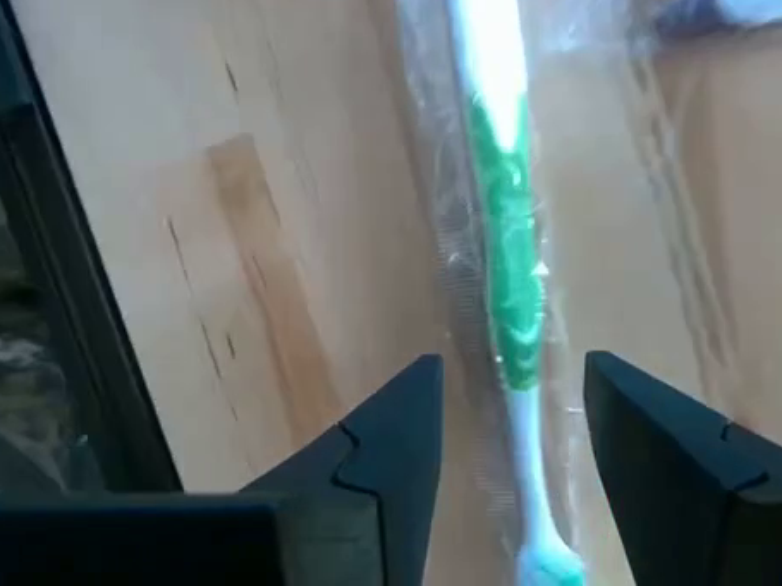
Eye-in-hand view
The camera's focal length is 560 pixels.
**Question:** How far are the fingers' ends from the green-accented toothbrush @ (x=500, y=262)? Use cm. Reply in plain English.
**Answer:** It's 2.2 cm.

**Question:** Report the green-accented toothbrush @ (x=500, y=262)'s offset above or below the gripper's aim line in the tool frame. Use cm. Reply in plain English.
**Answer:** It's 2.1 cm up in the gripper's frame.

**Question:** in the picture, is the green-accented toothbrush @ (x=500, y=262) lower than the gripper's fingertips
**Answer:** No.

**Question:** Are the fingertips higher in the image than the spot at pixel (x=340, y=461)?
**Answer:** Yes.

